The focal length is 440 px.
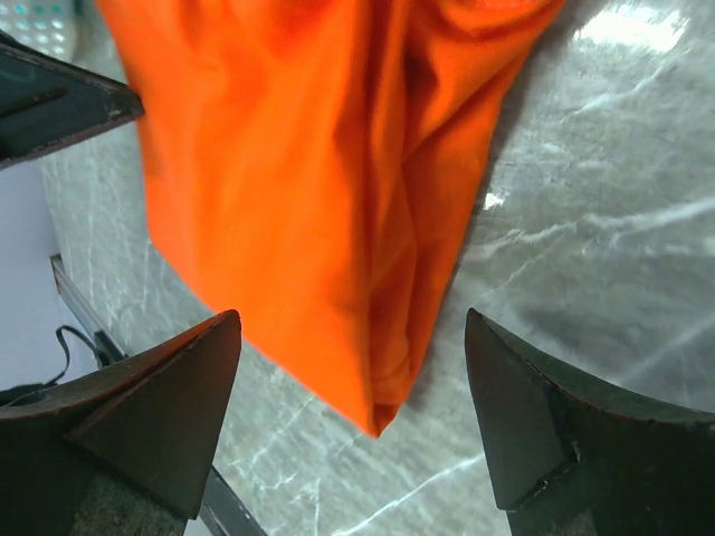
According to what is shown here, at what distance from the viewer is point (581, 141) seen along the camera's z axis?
0.126 meters

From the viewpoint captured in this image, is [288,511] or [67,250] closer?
[288,511]

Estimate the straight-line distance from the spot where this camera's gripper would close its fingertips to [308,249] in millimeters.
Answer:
29

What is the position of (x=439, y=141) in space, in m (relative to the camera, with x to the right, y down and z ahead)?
(0.023, -0.039, 0.139)

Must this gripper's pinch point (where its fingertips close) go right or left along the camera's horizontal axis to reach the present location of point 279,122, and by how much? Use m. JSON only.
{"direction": "left", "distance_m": 0.026}

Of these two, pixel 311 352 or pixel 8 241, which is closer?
pixel 311 352

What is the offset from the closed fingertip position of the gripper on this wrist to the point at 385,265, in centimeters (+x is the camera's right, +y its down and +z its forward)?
(1.2, -1.9, 0.5)

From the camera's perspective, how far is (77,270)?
0.614 m

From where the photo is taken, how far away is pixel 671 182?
0.373 feet

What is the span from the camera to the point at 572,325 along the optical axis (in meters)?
0.143

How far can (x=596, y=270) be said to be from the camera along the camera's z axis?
133 millimetres

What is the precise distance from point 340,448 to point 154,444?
19.3 centimetres

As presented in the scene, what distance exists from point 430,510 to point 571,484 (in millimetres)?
178

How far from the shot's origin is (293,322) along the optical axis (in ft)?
0.596

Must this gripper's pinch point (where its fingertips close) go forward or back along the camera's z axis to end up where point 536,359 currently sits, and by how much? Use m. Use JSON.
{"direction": "back", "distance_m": 0.051}

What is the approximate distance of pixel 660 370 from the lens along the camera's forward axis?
0.422 ft

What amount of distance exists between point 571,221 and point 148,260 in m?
0.378

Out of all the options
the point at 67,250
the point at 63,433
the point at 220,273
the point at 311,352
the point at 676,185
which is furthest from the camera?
the point at 67,250

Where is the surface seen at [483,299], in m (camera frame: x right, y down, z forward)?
(0.044, 0.013, 0.164)

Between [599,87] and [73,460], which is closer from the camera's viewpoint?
[73,460]

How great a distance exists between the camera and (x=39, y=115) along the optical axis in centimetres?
22.6

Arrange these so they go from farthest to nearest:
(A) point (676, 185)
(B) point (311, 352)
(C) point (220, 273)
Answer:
(C) point (220, 273), (B) point (311, 352), (A) point (676, 185)

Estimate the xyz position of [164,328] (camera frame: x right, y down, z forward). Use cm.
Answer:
(-19.6, 6.1, 42.6)

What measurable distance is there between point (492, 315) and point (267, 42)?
0.126 meters

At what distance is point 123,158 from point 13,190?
0.394 metres

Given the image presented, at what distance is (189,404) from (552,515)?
82 millimetres

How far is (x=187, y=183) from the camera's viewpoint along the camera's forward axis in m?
0.220
